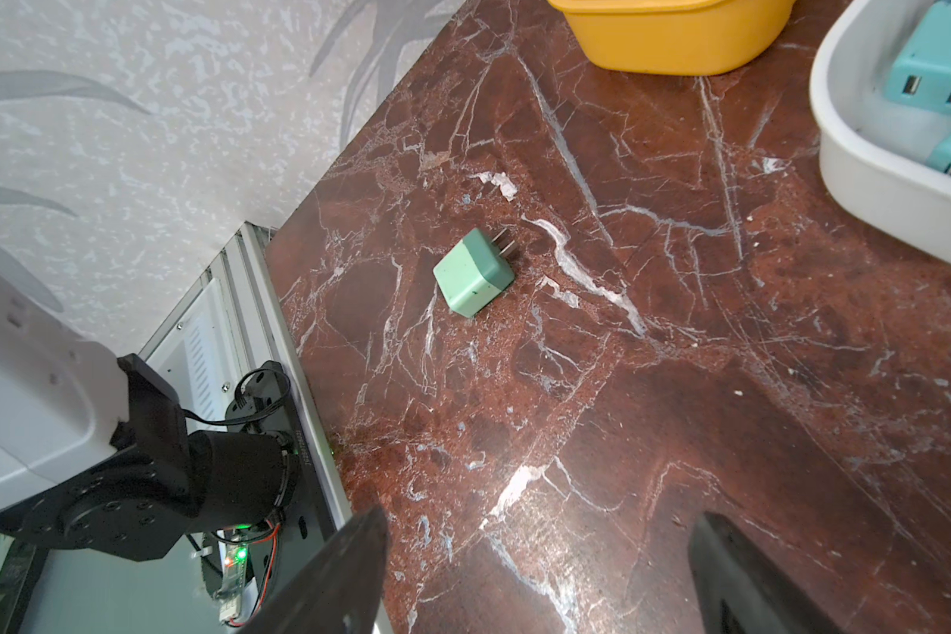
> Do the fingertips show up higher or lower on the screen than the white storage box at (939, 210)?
lower
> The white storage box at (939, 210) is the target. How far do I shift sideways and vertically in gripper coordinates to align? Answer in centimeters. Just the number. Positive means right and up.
+14.9, +4.9
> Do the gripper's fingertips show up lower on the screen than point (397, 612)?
no
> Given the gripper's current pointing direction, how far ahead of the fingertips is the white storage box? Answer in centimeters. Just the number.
8.6
